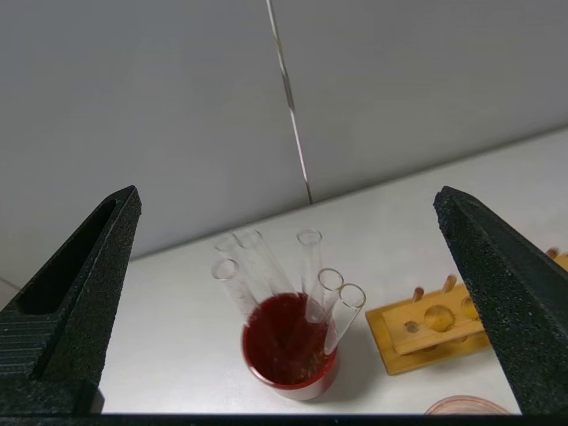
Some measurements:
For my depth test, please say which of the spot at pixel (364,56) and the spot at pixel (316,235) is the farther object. The spot at pixel (316,235)
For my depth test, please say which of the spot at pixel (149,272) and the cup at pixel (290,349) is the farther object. The spot at pixel (149,272)
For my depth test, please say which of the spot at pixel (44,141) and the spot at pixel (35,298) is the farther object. The spot at pixel (44,141)
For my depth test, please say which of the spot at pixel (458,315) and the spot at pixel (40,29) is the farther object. The spot at pixel (458,315)
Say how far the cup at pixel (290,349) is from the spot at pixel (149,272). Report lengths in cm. About 24.0 cm
